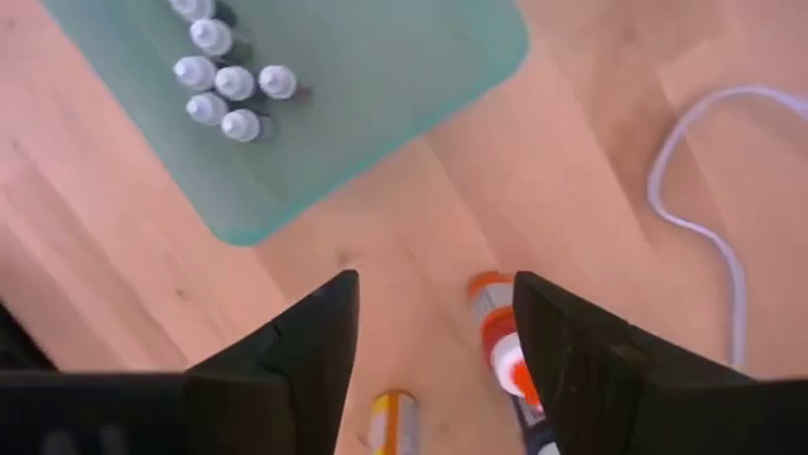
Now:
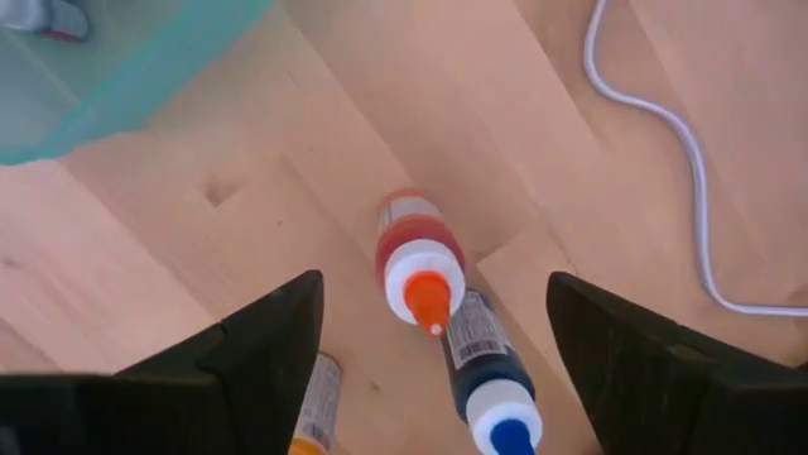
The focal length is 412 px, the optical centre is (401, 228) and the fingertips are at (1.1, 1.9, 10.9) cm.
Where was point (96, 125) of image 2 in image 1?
[276, 209]
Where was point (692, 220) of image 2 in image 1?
[728, 319]
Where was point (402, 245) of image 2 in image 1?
[508, 336]
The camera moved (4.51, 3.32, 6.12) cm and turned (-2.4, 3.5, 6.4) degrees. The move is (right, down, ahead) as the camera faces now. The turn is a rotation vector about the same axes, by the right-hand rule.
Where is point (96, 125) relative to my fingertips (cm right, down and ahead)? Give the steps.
Match in image 1: (276, 209)
Lens distortion: small
With the camera's turn undone = (276, 209) rotated by (2.4, -3.5, -6.4) degrees = (245, 207)
Disparity in x = 245 - 96 = 149 px
Pixels from centre = 245 - 401 = -156 px
Depth = (focal length * move right - pixels from centre * move ahead) / disparity = (412 * 4.51 - (-156) * 6.12) / 149 = (1858.12 - (-954.72)) / 149 = 2812.84 / 149 = 18.9 cm
Right of the camera ~ -14.2 cm
Down from the camera ~ -4.8 cm
From the fingertips = (right, down, depth) - fingertips = (-14.2, -4.8, 18.9) - (1.1, 1.9, 10.9) = (-15.3, -6.7, 8.0) cm
Between the fingers? no
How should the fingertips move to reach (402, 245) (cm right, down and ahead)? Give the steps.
Match in image 1: (508, 336)
Lens distortion: small
With the camera's turn undone = (508, 336) rotated by (2.4, -3.5, -6.4) degrees = (491, 305)
Disparity in x = 491 - 402 = 89 px
Pixels from centre = 491 - 401 = 90 px
Depth = (focal length * move right - pixels from centre * move ahead) / disparity = (412 * 4.51 - 90 * 6.12) / 89 = (1858.12 - 550.8) / 89 = 1307.32 / 89 = 14.7 cm
Right of the camera = (x - centre x) * depth / focal length = (402 - 401) * 14.7 / 412 = 0.0 cm
Down from the camera = (y - centre y) * depth / focal length = (245 - 228) * 14.7 / 412 = 0.6 cm
From the fingertips = (right, down, depth) - fingertips = (0.0, 0.6, 14.7) - (1.1, 1.9, 10.9) = (-1.1, -1.3, 3.8) cm
Between the fingers? no
